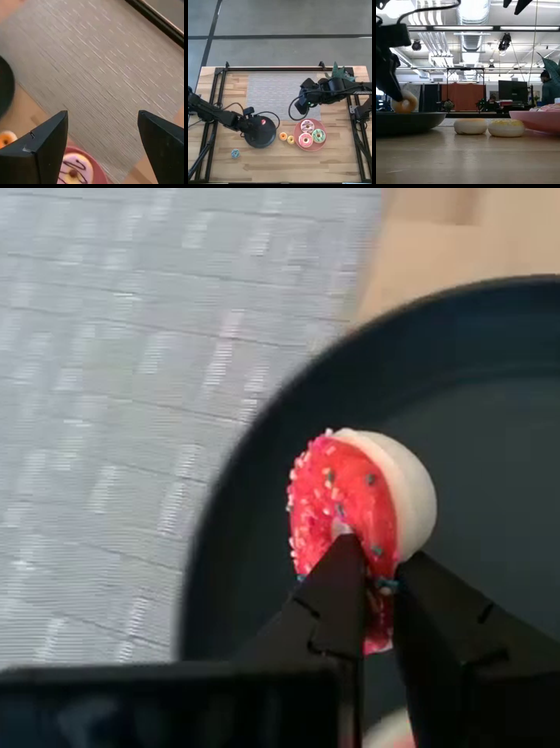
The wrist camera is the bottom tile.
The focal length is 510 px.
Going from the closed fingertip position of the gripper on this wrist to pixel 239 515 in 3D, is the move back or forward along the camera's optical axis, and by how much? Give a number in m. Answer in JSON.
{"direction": "forward", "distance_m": 0.057}

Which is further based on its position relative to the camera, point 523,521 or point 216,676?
point 523,521

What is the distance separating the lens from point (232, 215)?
0.748ft

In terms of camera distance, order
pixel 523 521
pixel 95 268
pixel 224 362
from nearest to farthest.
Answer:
pixel 523 521 → pixel 224 362 → pixel 95 268

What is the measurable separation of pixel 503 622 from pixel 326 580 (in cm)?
2.8

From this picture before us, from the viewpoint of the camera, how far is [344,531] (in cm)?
10.6

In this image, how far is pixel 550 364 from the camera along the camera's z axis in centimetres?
16.2

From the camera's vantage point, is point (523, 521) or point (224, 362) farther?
point (224, 362)

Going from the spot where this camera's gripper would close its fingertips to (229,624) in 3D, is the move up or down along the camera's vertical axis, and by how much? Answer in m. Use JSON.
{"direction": "down", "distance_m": 0.028}

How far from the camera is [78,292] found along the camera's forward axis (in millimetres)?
237

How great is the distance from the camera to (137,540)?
193mm

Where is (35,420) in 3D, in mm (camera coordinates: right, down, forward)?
(-101, -20, 222)

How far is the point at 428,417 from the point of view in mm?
171

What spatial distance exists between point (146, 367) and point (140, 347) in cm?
1.1

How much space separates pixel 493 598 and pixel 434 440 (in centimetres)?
5.5

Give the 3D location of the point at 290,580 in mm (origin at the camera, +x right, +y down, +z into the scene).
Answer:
(4, 37, 165)

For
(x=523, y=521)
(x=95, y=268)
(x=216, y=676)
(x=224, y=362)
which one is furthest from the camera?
(x=95, y=268)

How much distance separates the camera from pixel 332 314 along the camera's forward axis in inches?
7.89

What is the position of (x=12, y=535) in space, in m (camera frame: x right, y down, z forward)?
(-0.103, 0.026, 0.208)

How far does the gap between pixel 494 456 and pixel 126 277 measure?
176mm

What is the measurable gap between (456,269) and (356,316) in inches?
1.71

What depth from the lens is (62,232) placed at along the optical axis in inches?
9.88

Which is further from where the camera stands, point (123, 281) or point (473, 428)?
point (123, 281)

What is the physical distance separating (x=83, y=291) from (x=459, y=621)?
0.227m

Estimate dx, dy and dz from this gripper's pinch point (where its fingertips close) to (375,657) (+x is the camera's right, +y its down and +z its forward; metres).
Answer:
(0.008, 0.039, 0.047)

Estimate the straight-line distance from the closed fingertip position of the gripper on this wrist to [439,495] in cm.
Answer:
6.6

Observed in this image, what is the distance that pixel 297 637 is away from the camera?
0.209 feet
